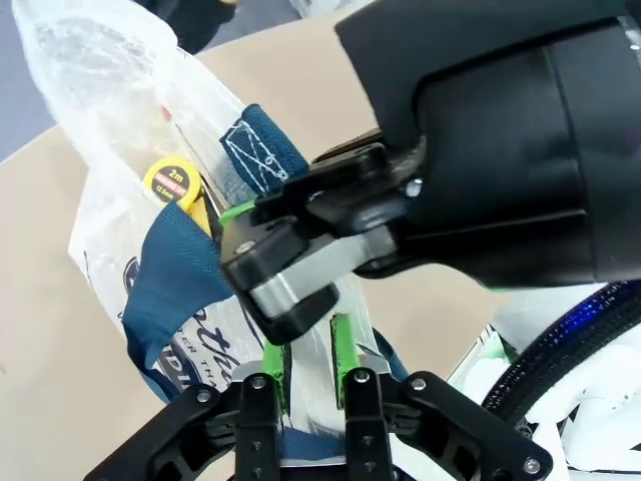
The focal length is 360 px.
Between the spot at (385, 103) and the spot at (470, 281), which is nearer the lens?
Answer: spot at (385, 103)
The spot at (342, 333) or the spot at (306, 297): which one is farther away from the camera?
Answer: spot at (342, 333)
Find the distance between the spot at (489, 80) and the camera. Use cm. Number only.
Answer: 5.7
